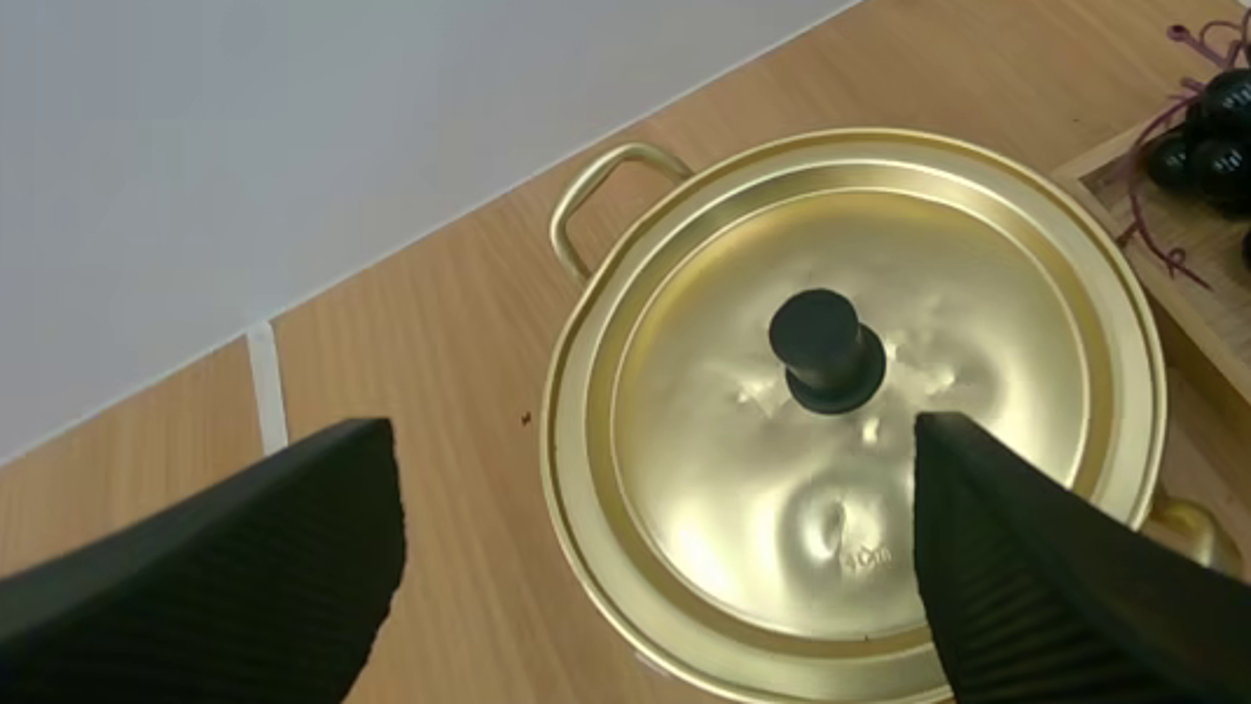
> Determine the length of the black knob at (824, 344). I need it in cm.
The estimated length of the black knob at (824, 344) is 3.4 cm.
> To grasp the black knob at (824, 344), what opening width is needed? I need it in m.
Edge to edge, the black knob at (824, 344) spans 0.023 m.
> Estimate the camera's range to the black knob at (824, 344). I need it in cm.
The distance between the lens and the black knob at (824, 344) is 22.8 cm.
